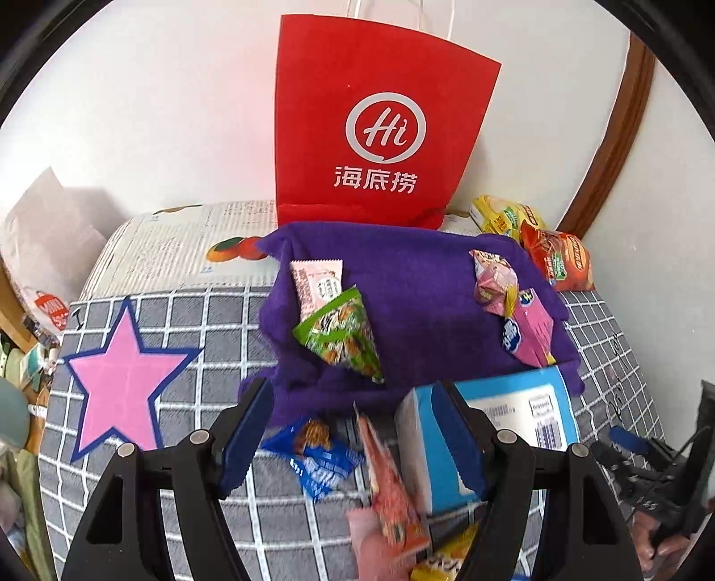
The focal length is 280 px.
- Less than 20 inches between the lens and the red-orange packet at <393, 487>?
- Yep
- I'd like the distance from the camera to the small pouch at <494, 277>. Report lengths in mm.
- The camera is 262 millimeters from the small pouch at <494, 277>.
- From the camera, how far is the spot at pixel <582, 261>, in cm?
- It's about 35.1 centimeters away.
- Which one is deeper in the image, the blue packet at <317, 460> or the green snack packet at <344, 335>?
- The green snack packet is the farther one.
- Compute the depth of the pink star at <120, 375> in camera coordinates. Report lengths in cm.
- Its depth is about 18.8 centimeters.
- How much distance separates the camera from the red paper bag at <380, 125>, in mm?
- I'd say 229 millimeters.
